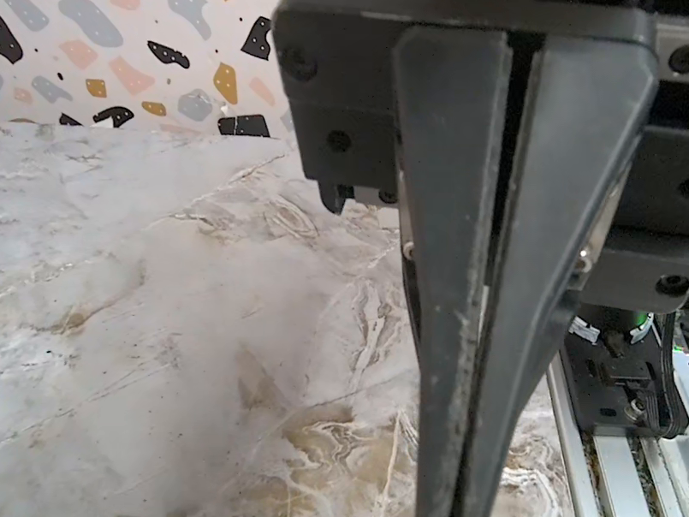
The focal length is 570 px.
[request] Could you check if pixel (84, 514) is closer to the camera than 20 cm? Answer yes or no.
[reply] no
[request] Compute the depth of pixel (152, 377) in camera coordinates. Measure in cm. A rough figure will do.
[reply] 39 cm
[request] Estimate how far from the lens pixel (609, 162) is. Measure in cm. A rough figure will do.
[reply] 9 cm
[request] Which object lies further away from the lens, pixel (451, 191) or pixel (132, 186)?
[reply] pixel (132, 186)
